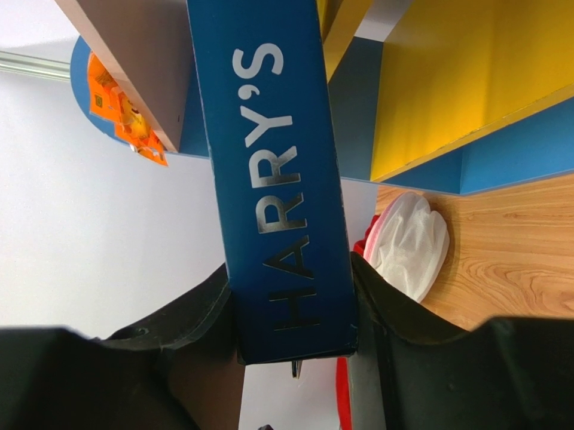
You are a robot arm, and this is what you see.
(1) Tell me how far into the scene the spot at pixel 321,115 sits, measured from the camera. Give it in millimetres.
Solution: About 104 millimetres.
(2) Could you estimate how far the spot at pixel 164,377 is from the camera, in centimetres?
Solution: About 5 centimetres.
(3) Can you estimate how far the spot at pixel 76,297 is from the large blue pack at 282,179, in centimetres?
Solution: About 92 centimetres.
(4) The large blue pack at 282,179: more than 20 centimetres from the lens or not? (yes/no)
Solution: No.
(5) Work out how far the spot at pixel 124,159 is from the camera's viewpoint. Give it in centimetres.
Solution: About 89 centimetres.
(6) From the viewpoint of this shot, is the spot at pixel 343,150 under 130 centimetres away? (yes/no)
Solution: Yes.
